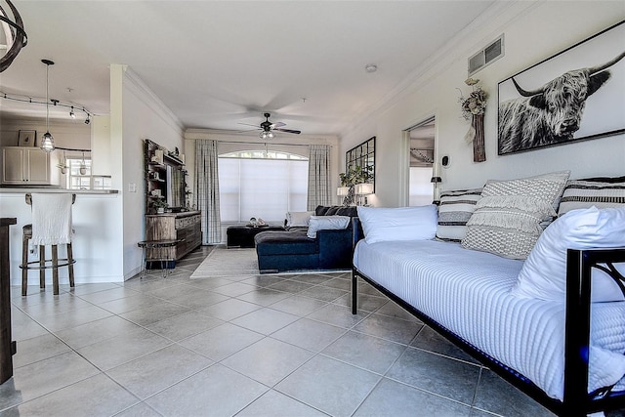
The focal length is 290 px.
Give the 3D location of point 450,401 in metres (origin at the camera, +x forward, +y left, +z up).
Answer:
(1.36, -0.64, -0.90)

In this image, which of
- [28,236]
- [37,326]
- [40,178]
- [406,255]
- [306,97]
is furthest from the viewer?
[40,178]

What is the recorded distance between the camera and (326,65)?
370 centimetres

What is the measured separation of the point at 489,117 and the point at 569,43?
772 millimetres

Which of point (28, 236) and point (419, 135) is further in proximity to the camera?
point (419, 135)

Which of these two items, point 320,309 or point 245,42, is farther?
point 245,42

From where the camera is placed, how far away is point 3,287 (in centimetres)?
156

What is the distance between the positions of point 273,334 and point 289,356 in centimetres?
34

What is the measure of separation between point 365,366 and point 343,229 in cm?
258

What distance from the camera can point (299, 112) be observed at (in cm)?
571

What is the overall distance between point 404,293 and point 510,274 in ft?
1.87

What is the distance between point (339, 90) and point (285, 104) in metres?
1.12

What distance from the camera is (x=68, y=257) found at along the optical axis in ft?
10.8

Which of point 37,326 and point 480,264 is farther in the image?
point 37,326

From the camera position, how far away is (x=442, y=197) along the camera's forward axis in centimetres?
265

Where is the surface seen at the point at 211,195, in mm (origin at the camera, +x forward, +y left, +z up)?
(7219, 2484, 312)

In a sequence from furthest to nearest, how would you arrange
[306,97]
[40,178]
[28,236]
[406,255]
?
1. [40,178]
2. [306,97]
3. [28,236]
4. [406,255]

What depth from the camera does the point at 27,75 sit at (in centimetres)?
396

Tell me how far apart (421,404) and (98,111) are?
266 inches

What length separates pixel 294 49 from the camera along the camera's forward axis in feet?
10.8

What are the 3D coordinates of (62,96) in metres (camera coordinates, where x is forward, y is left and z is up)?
(4.72, 4.01, 1.81)

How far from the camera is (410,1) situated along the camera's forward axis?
2490mm

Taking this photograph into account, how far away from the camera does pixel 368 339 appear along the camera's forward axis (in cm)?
203
